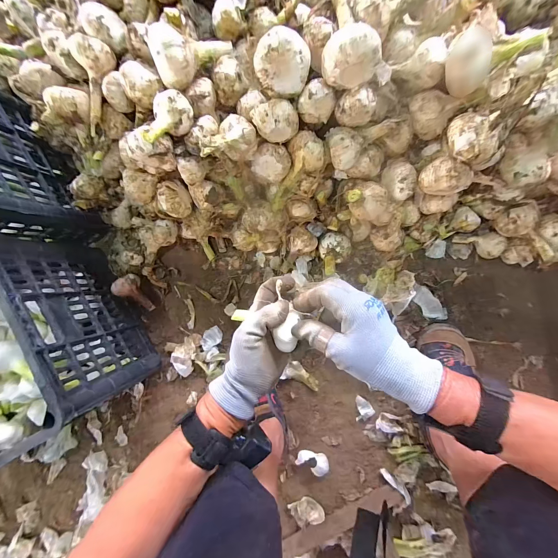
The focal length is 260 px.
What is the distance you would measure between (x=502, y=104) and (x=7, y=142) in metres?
0.724

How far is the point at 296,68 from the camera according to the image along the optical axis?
0.298 metres

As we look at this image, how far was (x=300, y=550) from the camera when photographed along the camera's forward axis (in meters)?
0.504

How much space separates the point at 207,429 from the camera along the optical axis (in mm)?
271

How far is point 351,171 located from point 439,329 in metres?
0.288

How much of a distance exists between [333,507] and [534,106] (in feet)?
2.274

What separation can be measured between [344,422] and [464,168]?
465 mm

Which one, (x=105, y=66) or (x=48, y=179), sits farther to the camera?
(x=48, y=179)

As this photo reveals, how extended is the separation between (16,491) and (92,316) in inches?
22.26

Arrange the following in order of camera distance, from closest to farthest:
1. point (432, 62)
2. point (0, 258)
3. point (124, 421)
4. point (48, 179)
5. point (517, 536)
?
point (517, 536), point (432, 62), point (0, 258), point (48, 179), point (124, 421)

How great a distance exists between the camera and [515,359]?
452 mm

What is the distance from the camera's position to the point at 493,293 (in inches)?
17.68

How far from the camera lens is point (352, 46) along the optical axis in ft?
0.879

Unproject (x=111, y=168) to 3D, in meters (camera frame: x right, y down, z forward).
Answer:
(-0.271, -0.179, 0.428)

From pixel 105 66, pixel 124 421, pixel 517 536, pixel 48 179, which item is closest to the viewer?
pixel 517 536

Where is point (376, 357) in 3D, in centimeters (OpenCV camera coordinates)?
(9.0, 7.2, 24.1)

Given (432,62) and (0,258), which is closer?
(432,62)

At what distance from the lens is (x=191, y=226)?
0.429 meters

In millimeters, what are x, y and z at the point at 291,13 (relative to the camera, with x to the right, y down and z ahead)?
(16, -322, 320)

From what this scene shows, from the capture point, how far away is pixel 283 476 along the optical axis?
1.704 feet

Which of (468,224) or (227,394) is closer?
(227,394)

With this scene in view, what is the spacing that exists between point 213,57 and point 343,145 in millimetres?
202

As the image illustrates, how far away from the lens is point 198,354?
536mm
